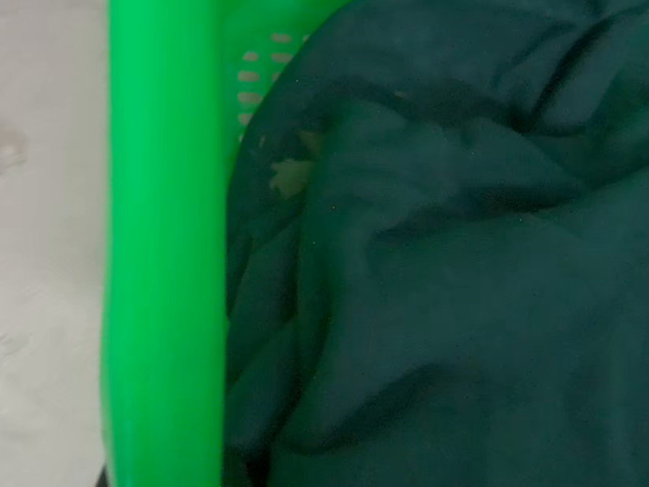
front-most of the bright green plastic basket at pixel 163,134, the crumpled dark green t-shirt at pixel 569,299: bright green plastic basket
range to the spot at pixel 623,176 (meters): 0.18
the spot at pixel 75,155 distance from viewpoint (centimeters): 17
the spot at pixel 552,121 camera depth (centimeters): 18
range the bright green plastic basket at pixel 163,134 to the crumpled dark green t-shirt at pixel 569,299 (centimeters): 12
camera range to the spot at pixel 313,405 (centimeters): 13
